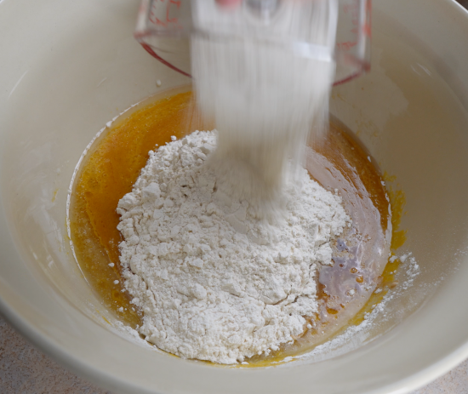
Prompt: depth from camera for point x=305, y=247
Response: Its depth is about 33.2cm.

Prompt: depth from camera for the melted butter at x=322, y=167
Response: Its depth is about 38.0cm.

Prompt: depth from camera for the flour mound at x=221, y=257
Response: Its depth is about 31.8cm.

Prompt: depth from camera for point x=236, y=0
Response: Its depth is about 28.4cm.

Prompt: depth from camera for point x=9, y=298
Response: Its depth is about 26.0cm.

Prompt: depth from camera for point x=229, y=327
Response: Its depth is about 30.4cm.

